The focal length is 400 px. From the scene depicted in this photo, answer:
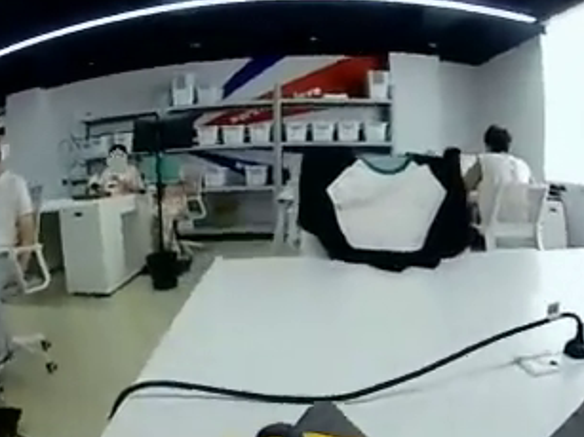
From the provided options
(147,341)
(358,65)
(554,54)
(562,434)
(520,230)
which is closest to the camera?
(562,434)

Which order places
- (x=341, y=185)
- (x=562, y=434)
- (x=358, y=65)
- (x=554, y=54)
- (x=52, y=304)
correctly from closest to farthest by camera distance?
1. (x=562, y=434)
2. (x=341, y=185)
3. (x=52, y=304)
4. (x=554, y=54)
5. (x=358, y=65)

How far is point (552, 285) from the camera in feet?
2.190

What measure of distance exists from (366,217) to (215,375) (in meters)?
0.690

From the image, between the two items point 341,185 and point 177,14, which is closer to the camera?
point 341,185

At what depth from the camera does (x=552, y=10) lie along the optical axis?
3067 mm

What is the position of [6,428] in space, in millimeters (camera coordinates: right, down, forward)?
(-1187, 821, 1157)

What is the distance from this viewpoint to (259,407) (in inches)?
13.82

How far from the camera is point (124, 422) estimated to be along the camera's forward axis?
12.47 inches

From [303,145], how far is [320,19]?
160.4 cm

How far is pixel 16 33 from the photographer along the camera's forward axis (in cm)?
350.2

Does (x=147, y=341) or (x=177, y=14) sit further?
(x=177, y=14)

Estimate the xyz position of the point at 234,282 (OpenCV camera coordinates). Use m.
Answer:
(-0.113, 0.124, 0.774)

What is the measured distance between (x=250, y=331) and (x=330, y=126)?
15.043 feet

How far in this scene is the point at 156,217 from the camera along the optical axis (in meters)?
3.926

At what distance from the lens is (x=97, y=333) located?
2.284m

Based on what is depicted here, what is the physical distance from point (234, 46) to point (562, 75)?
3972mm

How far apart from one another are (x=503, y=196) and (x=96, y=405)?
8.814ft

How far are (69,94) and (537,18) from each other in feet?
20.012

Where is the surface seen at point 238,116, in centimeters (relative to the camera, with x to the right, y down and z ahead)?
(-69.6, -134.5, 512.2)

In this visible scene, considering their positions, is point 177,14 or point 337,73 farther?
point 337,73

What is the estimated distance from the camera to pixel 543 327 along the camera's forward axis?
48.2cm

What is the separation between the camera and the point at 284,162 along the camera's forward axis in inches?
198.09
